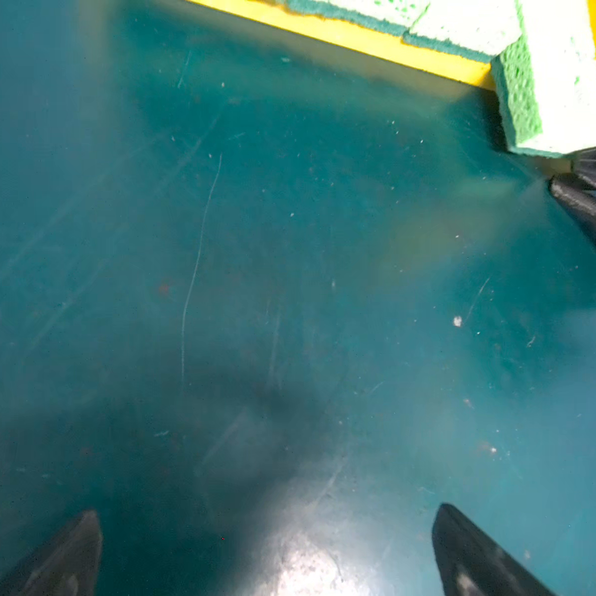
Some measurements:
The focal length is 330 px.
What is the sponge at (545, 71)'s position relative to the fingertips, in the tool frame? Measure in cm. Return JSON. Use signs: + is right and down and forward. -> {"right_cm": 15.7, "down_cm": -12.0, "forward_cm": 15.9}
